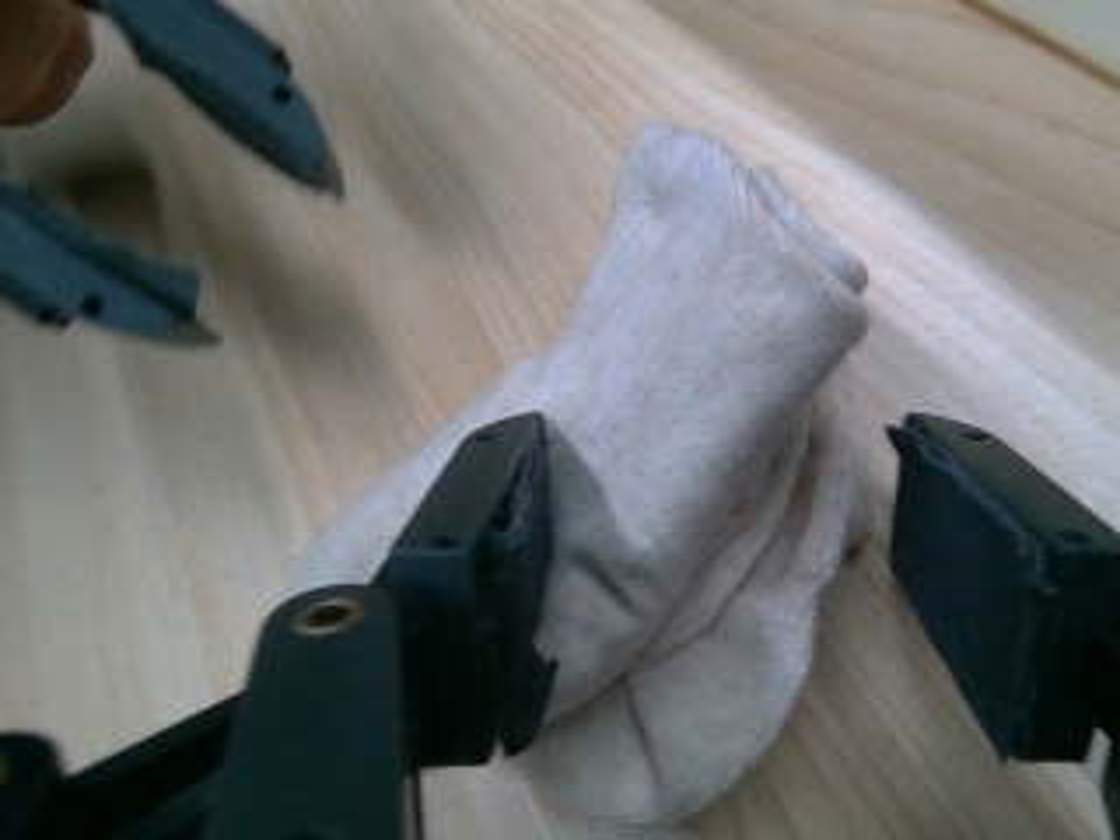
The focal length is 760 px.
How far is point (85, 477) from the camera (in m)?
0.169
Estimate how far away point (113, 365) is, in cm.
18.4
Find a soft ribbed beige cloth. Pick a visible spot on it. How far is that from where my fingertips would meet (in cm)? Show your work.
Where the fingertips would meet: pixel (717, 464), depth ≈ 11.2 cm
Soft ribbed beige cloth: pixel (701, 463), depth ≈ 8.5 cm
Ahead = object depth − fingertip depth = 8.5 − 11.2 = -2.7 cm
Right of the fingertips ≈ -0.4 cm
Down from the fingertips ≈ -0.2 cm
Total distance = √(ahead² + right² + down²) = √((-2.7)² + (-0.4)² + (-0.2)²) = 2.7 cm
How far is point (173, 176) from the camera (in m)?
0.215
